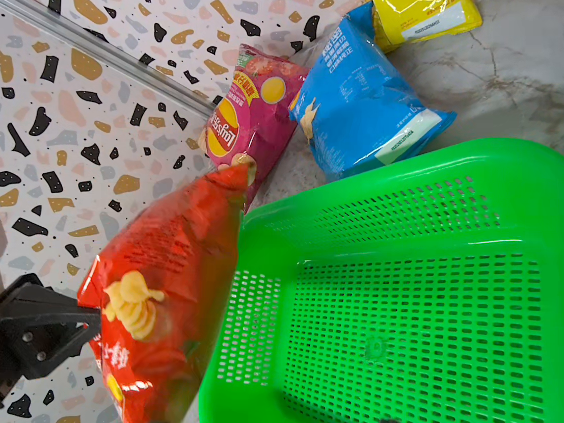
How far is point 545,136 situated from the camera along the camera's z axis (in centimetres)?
29.4

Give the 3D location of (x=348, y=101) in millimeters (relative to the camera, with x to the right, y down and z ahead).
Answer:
(72, -110, 385)

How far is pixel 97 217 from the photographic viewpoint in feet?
2.484

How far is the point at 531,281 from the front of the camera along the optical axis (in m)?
0.266

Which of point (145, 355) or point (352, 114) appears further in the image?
point (352, 114)

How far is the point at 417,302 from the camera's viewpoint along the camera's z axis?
32.9 cm

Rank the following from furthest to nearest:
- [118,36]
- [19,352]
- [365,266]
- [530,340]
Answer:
[118,36] > [365,266] > [19,352] > [530,340]

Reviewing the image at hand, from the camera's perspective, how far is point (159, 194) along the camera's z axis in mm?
846

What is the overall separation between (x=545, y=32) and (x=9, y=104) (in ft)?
2.807

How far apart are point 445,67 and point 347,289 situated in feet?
0.836

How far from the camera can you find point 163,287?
24.7 cm

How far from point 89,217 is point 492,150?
767 mm

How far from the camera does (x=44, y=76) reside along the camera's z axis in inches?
28.53

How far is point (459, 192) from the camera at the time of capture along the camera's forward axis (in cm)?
26.3

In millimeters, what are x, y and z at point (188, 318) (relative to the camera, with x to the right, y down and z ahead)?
(-70, 75, 247)

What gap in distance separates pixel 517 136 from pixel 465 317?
154 mm

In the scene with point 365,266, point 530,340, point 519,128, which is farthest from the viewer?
point 365,266

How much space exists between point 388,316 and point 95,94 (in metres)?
0.768

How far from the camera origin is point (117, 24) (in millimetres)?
724

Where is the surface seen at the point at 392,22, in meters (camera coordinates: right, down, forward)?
(0.126, -0.201, 0.418)

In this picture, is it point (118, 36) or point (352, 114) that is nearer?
point (352, 114)

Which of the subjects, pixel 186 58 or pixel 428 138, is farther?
pixel 186 58

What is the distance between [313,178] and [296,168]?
52 mm
